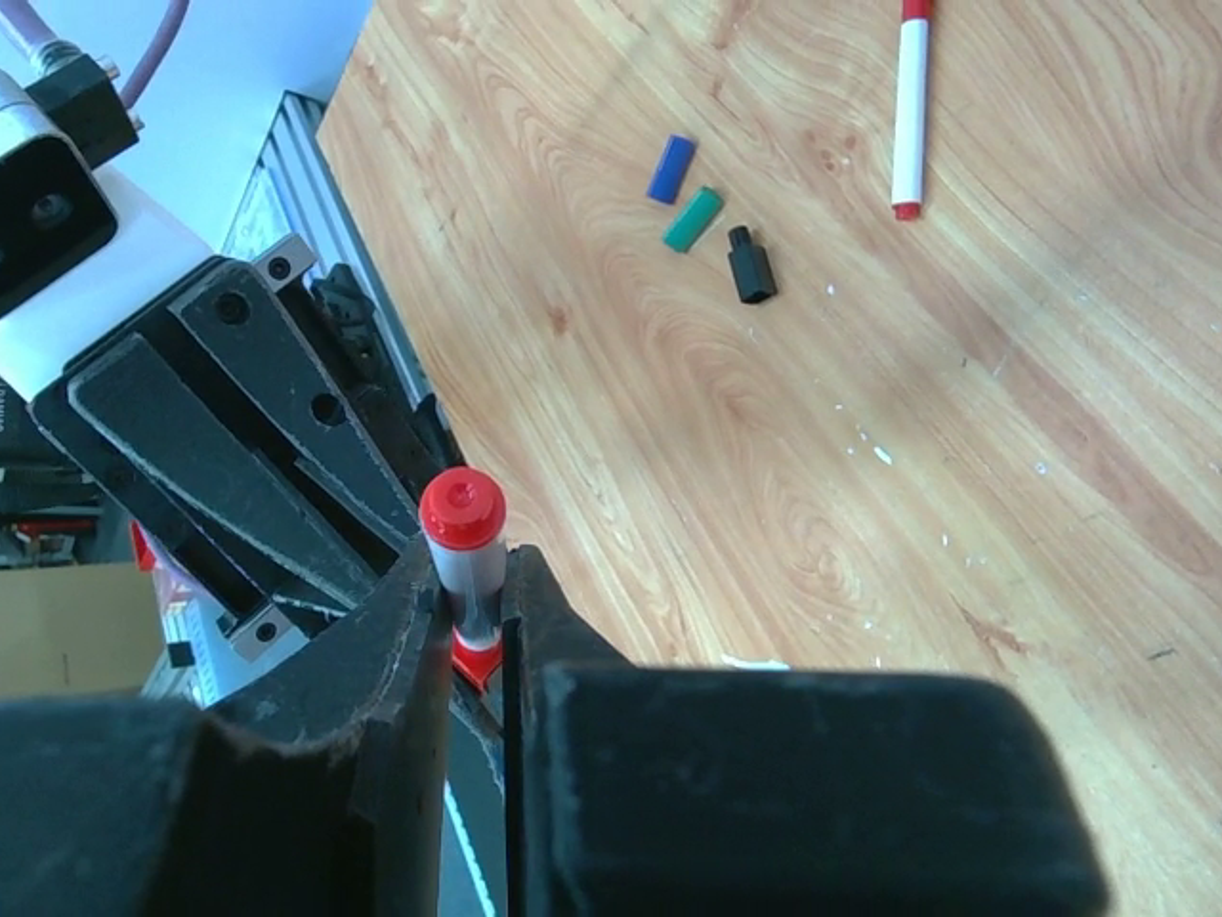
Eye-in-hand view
How about the red cap seen at (x=463, y=501), does it exceed 0.027 m across?
Answer: No.
